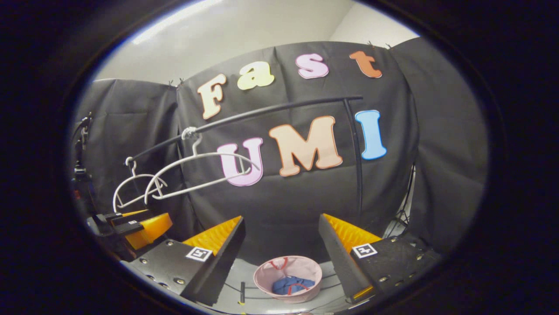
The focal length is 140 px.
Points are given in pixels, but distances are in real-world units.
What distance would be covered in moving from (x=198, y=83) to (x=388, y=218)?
1856mm

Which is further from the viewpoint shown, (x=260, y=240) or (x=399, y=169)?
(x=260, y=240)

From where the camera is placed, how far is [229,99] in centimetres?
79.4

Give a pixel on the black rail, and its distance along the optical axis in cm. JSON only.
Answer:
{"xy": [279, 108], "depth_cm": 36.1}

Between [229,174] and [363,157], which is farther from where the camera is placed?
[229,174]

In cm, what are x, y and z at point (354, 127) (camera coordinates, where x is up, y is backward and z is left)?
(10.7, -34.2, -20.7)

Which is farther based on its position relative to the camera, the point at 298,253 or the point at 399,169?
the point at 298,253

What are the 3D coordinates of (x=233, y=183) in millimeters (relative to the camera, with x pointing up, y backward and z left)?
(-156, -828, 294)

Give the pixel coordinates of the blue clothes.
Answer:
(288, 285)

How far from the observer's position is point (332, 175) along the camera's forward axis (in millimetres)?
721

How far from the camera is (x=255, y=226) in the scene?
2.719 feet

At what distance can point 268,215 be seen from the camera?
2.637ft

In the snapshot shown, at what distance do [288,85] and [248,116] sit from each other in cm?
52.9

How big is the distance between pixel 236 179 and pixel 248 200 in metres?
0.16

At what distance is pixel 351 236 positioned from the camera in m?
0.09

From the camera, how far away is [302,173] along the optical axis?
750 millimetres

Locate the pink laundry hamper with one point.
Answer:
(288, 267)

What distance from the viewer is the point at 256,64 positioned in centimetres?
71.7

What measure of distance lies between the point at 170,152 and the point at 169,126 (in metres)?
0.23

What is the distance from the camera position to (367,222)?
70.5cm
